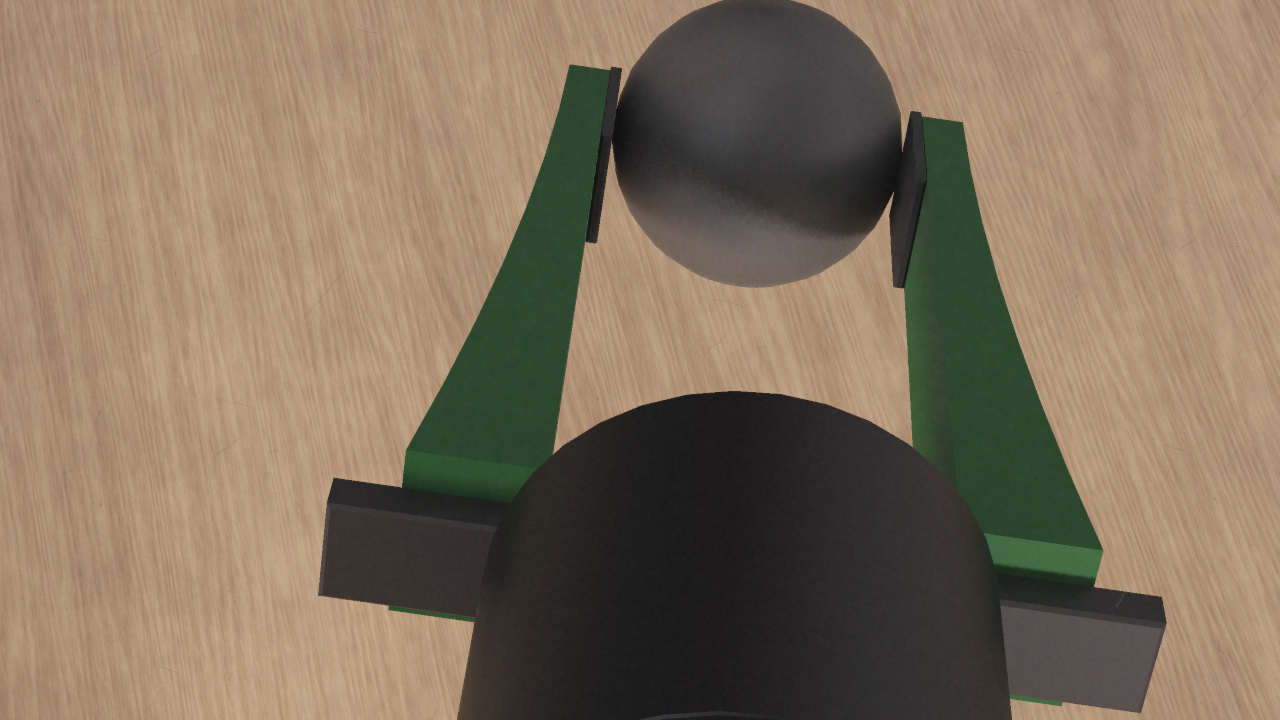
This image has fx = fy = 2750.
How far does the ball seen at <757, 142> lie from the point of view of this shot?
Around 38.5 centimetres.
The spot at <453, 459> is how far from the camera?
Its depth is about 30.2 centimetres.
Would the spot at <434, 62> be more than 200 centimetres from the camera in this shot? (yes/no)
no
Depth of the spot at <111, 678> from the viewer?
Looks like 149.7 centimetres.
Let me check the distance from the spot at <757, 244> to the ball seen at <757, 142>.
The distance is about 1.6 centimetres.
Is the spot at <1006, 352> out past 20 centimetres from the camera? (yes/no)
yes
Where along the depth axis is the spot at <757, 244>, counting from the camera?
Roughly 39.2 centimetres.
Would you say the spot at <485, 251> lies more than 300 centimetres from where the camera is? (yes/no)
no
